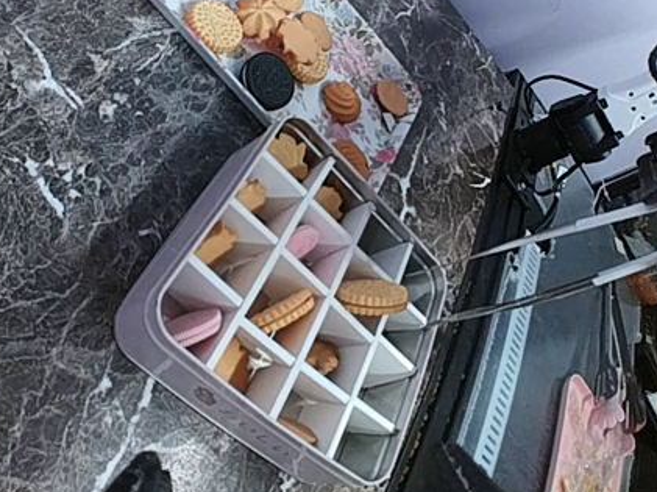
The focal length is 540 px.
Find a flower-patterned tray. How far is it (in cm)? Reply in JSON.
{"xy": [361, 61], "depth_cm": 53.2}
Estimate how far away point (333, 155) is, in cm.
36.8
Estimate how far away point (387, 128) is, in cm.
51.3
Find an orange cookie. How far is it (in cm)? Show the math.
Position in the image: (340, 97)
Opposite edges: (337, 83), (348, 122)
Span in the image = sqrt((348 - 337)^2 + (122 - 83)^2) = 41 px
True span ≈ 3.8 cm
Distance from the camera = focal length * true span / span in the image = 540 * 3.8 / 41 = 50.0 cm
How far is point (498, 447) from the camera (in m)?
0.454
